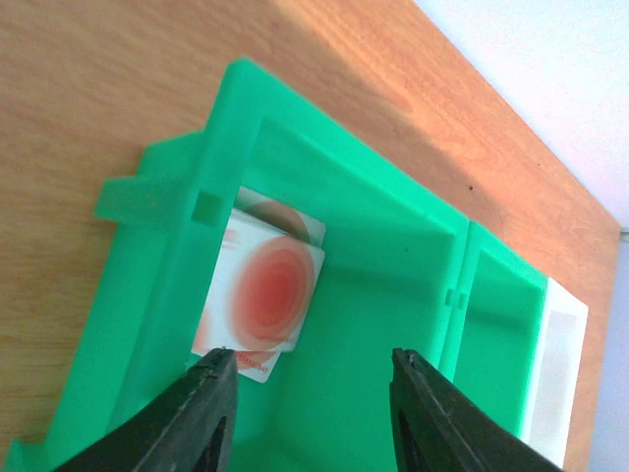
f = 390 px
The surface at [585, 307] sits 31.7 cm from the camera.
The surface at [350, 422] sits 17.3 cm from the camera.
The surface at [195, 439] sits 7.1 cm from the camera.
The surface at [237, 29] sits 17.0 cm from the camera.
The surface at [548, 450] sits 31.1 cm from the camera.
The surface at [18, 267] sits 12.4 cm from the camera.
